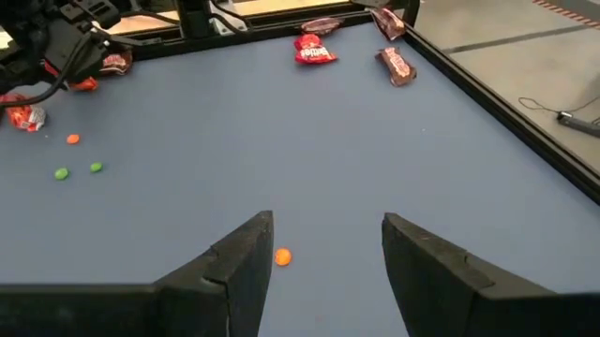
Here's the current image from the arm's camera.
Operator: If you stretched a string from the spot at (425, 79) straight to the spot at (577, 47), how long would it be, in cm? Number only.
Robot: 268.2
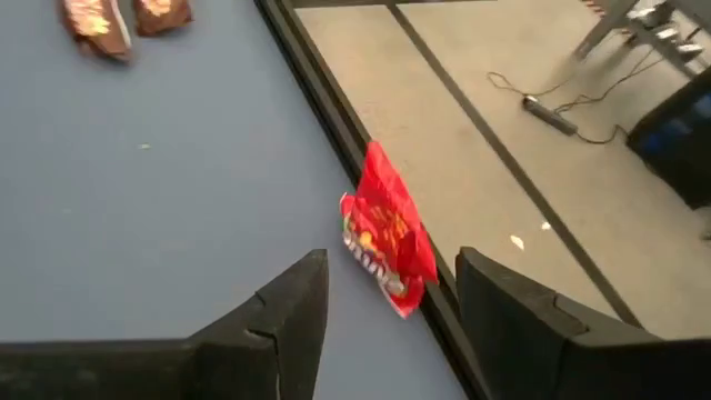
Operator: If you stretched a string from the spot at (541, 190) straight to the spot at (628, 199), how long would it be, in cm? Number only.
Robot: 47.4
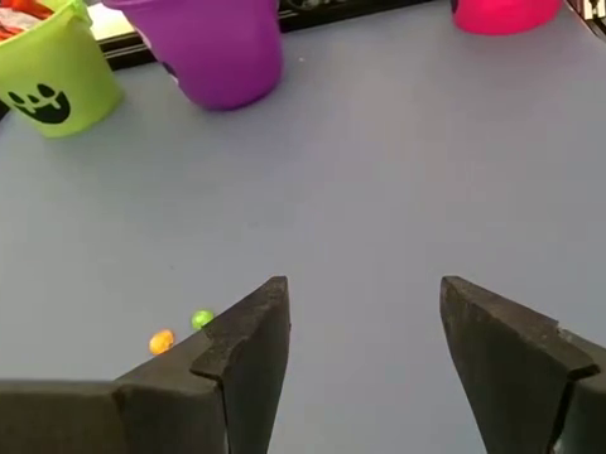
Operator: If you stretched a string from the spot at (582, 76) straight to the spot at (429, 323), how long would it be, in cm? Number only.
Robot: 26.8
